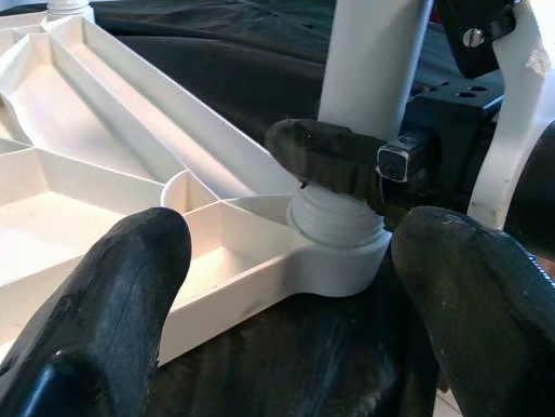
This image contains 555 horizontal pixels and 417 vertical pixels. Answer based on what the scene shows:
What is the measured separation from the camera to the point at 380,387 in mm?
181

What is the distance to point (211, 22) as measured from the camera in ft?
1.860

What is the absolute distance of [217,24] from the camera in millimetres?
559

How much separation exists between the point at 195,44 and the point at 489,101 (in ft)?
1.186

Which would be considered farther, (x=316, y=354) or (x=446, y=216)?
(x=316, y=354)

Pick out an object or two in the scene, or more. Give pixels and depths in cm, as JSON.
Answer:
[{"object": "leg socket", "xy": [340, 271], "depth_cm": 20.4}]

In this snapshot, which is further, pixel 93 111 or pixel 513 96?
pixel 93 111

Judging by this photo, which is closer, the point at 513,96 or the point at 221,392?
the point at 513,96

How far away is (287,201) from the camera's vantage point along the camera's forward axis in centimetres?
21.8

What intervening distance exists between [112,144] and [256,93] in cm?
13.8

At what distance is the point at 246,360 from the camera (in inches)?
7.31

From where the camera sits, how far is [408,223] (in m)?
0.096

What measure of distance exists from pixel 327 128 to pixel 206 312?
0.290 ft

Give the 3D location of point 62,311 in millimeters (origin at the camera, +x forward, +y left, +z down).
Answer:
(60, 30, 14)

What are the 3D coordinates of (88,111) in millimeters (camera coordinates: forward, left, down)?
(331, 144, -73)

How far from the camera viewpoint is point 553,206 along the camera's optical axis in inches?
5.10

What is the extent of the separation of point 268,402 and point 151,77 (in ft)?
0.927

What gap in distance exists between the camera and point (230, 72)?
40.6 cm
